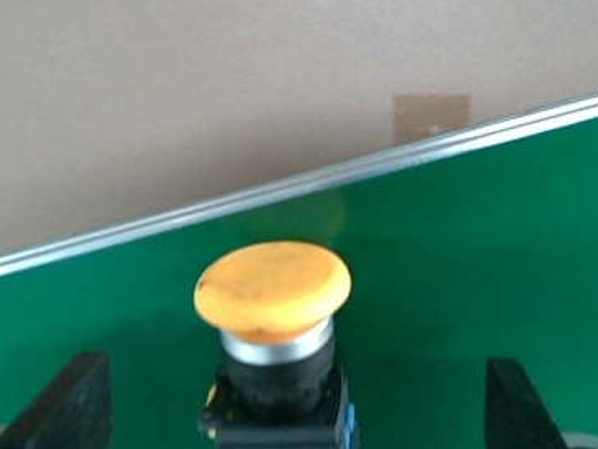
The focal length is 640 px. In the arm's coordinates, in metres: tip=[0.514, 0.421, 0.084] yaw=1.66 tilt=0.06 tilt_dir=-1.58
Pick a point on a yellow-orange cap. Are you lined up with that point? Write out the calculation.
Yellow-orange cap: at (265, 294)
Going straight down, the gripper lands at: (303, 373)
Error right in the image ≈ -0.008 m
Error up in the image ≈ 0.024 m
Image right, in the arm's axes = (cos(yaw), sin(yaw)) = (cos(1.66), sin(1.66)) = (-0.089, 0.996)
Image up, in the arm's axes = (-sin(yaw), cos(yaw)) = (-0.996, -0.089)
Move = error right * image right + error up * image up = -0.008 * (-0.089, 0.996) + 0.024 * (-0.996, -0.089) = (-0.023, -0.010) m
Goal = tip + move = (0.514, 0.421) + (-0.023, -0.010) = (0.491, 0.411) m
Length of the move = sqrt((-0.023)^2 + (-0.010)^2) = 0.025 m
Lined up (within 0.02 m)? 0.025 >= 0.02, so no
